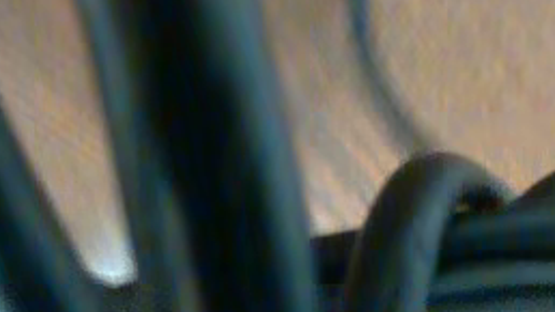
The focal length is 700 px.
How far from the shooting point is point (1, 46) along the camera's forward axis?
16.2cm

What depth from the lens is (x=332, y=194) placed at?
232 millimetres

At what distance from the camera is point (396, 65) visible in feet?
0.715

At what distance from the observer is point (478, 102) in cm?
24.2

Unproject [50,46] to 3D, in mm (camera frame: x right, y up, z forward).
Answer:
(-52, 25, 167)

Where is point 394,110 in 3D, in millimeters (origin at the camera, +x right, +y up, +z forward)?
(38, 14, 227)

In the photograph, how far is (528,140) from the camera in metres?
0.265

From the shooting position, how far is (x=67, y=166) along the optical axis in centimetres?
18.4

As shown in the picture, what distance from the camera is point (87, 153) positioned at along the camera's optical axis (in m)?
0.185

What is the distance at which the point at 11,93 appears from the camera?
6.63 inches

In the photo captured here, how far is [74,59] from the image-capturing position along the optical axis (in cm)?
17.2

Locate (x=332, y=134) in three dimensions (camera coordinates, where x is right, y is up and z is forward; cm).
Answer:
(1.7, 0.6, 21.9)
